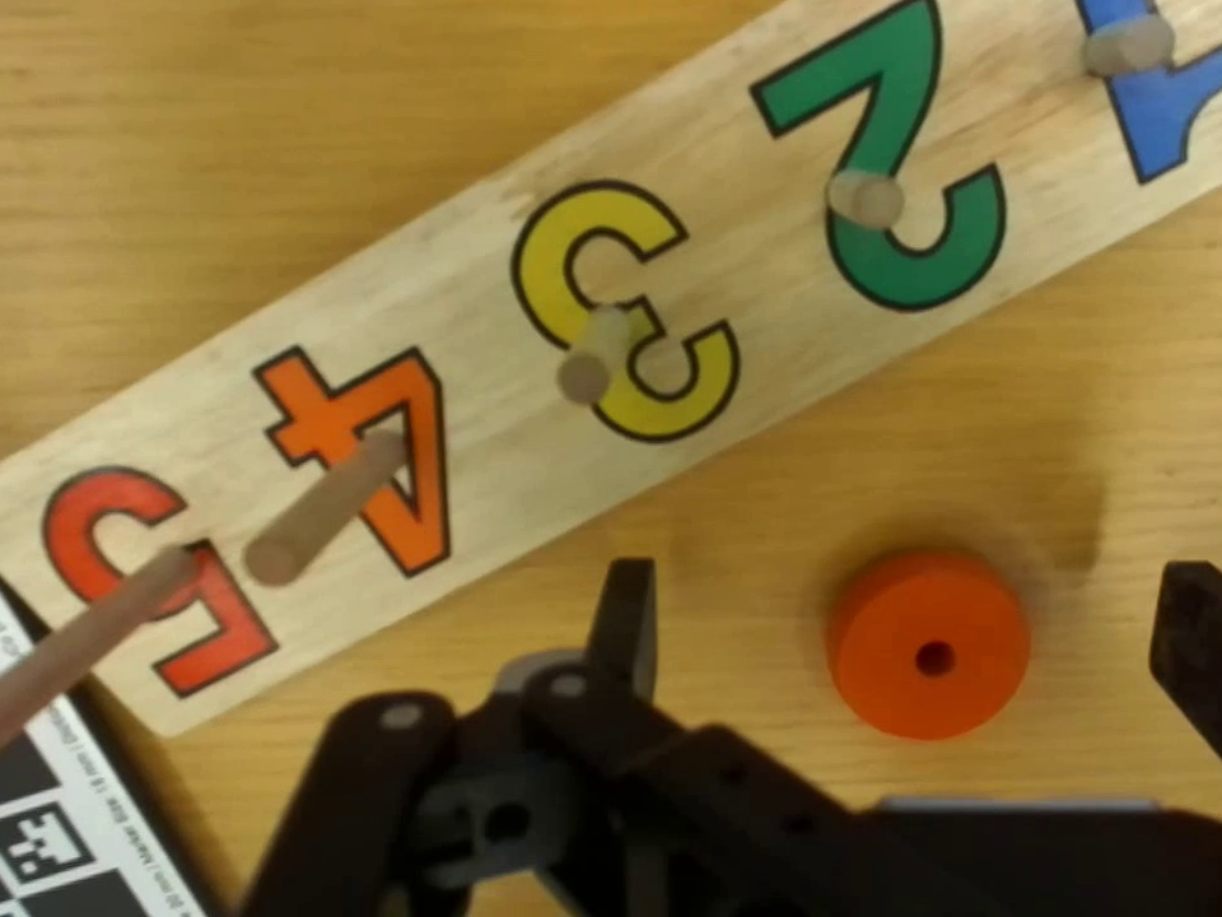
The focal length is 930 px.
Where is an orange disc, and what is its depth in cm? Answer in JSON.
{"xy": [928, 622], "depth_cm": 16.6}
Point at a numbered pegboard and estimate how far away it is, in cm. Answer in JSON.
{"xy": [704, 274], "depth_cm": 14.0}
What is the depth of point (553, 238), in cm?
13.7
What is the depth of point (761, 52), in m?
0.130
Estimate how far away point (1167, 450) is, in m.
0.168
